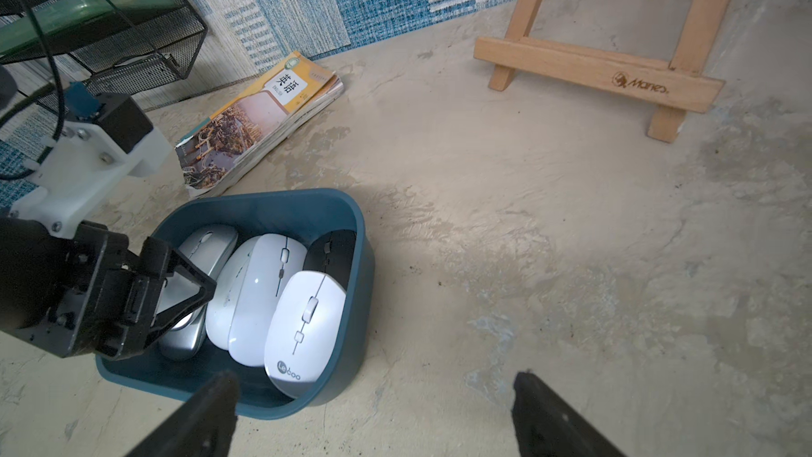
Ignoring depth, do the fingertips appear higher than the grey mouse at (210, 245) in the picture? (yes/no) No.
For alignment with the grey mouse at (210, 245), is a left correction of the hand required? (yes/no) yes
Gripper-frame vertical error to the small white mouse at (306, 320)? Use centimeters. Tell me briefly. The gripper should go 7.0 centimeters down.
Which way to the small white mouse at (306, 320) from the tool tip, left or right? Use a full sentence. To bring the tool in line with the small white mouse at (306, 320), nudge it left.
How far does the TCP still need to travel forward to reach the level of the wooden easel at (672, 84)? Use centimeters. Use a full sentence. Only counting the approach direction, the wooden easel at (672, 84) is forward of the fingertip plane by 17.4 centimeters.
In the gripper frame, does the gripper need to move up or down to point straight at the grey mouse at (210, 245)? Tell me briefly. You'd move down.
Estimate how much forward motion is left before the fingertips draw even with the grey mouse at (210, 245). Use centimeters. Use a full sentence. To be level with the grey mouse at (210, 245), the gripper must still advance 20.9 centimeters.
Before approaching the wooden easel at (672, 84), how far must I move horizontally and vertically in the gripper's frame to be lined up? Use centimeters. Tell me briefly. Go 21.1 centimeters to the right and 7.2 centimeters up.
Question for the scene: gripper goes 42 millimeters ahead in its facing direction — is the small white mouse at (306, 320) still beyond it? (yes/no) yes
